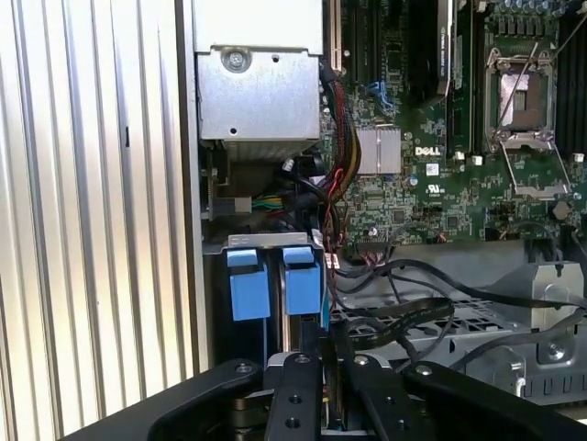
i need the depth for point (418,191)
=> around 0.359 m
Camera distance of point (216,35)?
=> around 0.177 m
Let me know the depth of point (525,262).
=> around 0.400 m
